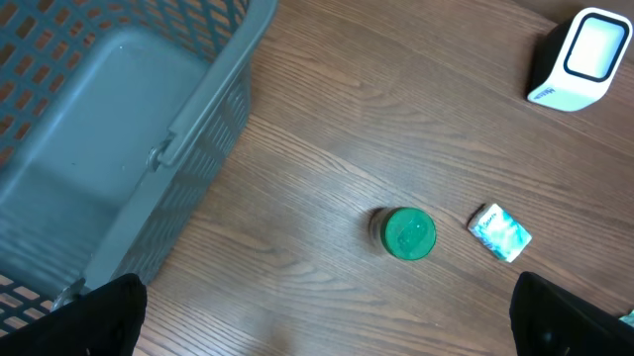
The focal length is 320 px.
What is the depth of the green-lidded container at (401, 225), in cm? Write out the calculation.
True span ≈ 6.3 cm
Opposite edges: (402, 208), (402, 259)
Span in pixels = 259 - 208 = 51 px
Distance = focal length × true span / span in pixels = 320 × 6.3 / 51 = 39.5 cm
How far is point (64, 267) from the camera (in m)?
0.432
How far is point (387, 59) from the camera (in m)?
0.507
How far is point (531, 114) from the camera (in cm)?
51.7
